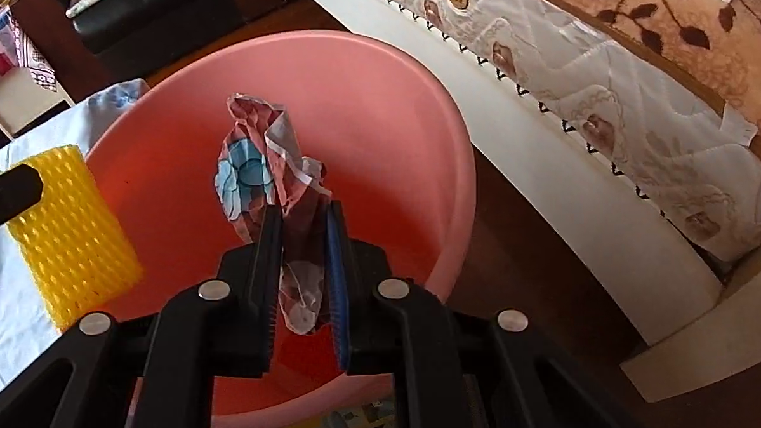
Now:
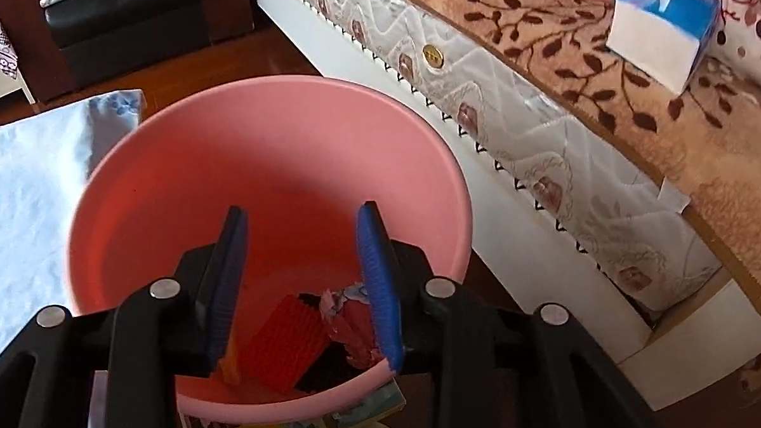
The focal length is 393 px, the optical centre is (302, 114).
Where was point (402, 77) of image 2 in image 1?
[431, 25]
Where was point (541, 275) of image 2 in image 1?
[602, 226]
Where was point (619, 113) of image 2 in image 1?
[663, 30]
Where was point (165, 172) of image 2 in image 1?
[156, 159]
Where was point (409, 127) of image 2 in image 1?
[400, 71]
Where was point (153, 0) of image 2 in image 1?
out of view
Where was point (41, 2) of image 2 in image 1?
[67, 14]
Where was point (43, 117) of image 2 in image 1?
[51, 122]
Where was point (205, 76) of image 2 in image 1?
hidden
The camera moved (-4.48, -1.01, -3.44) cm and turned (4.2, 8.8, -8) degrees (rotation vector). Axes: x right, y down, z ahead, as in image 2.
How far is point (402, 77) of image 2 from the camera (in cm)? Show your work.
Match in image 1: (431, 25)
Lens distortion: too large to triangulate
Depth ≈ 66.7 cm
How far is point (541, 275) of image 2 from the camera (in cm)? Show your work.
Match in image 1: (602, 226)
Lens distortion: too large to triangulate
Depth ≈ 43.4 cm
